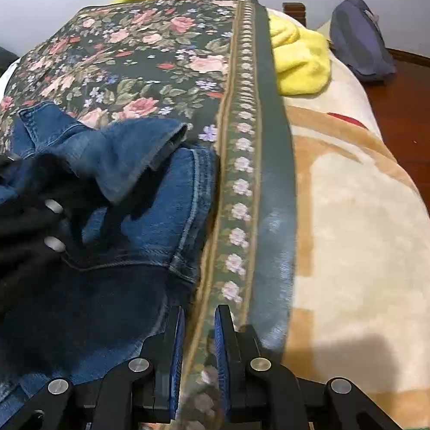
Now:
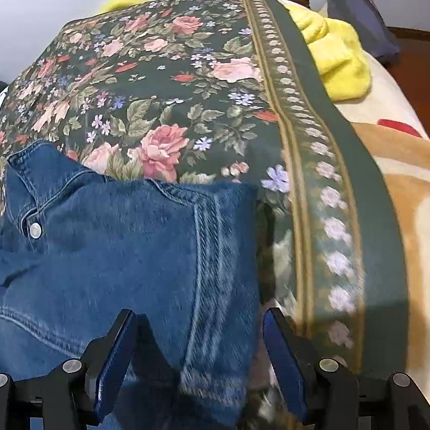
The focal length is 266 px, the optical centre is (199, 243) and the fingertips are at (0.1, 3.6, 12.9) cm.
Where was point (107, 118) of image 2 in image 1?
[102, 90]
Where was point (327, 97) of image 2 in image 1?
[277, 89]
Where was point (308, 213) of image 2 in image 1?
[225, 155]
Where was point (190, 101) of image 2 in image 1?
[165, 82]
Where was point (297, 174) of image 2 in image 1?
[222, 129]
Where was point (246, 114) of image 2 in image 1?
[200, 92]
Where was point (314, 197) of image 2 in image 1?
[231, 144]
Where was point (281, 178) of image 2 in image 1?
[212, 132]
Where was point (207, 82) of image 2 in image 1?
[183, 71]
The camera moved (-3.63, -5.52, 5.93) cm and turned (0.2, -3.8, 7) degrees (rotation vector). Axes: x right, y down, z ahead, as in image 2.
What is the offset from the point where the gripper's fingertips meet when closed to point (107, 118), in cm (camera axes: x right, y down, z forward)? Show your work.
Same point in image 1: (102, 90)
Lens distortion: too large to triangulate
Depth ~ 23.9 cm
Right of the camera ~ -9.4 cm
Down from the camera ~ -12.8 cm
From the fingertips = (right, down, depth) - fingertips = (-9.4, -12.8, 23.9) - (0.1, 3.6, 12.9) = (-9.5, -16.4, 11.0) cm
Between the fingers? no
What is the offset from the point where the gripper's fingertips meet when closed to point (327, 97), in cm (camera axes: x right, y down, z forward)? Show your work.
Same point in image 1: (277, 89)
Lens distortion: too large to triangulate
Depth ~ 20.6 cm
Right of the camera ~ 12.4 cm
Down from the camera ~ -14.0 cm
From the fingertips = (right, down, depth) - fingertips = (12.4, -14.0, 20.6) - (0.1, 3.6, 12.9) = (12.3, -17.6, 7.7) cm
Between the fingers? no
